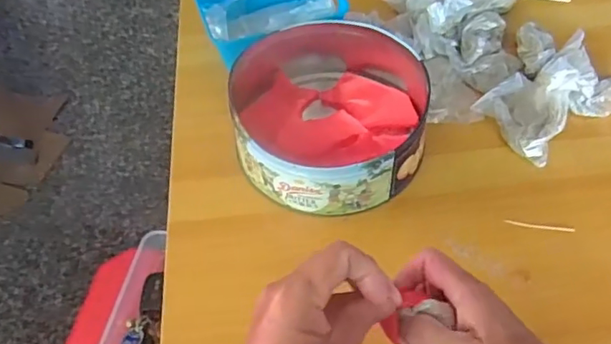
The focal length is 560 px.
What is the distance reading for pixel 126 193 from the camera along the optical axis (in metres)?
1.189

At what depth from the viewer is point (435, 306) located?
13.37 inches

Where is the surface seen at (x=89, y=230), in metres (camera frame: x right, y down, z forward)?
(-0.428, 0.116, 1.137)

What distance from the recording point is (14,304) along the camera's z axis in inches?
41.03

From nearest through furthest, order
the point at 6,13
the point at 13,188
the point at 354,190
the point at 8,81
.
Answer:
the point at 354,190, the point at 13,188, the point at 8,81, the point at 6,13

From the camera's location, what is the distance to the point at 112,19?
1543mm

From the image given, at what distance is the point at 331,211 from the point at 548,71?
27.6 cm

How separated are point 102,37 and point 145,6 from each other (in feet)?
0.493

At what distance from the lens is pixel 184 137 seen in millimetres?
587

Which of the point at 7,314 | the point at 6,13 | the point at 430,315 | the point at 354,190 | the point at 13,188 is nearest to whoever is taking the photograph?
the point at 430,315

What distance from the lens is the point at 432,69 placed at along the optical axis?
61.4 centimetres

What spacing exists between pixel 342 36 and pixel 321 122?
0.096 metres

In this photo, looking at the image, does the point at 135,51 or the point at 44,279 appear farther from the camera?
the point at 135,51

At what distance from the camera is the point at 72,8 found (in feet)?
5.167

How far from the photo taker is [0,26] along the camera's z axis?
1533mm

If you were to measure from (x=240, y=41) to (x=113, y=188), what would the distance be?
71.2 cm

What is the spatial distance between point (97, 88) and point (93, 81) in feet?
0.098

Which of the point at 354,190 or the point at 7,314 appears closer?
the point at 354,190

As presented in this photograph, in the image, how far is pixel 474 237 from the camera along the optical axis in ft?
1.609

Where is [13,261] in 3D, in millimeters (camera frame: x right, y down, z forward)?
(-554, 171, 1096)

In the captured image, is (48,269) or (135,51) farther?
(135,51)

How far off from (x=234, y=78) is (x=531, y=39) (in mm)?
337

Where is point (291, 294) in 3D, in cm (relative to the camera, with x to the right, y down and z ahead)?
(-0.7, 6.5, 29.8)
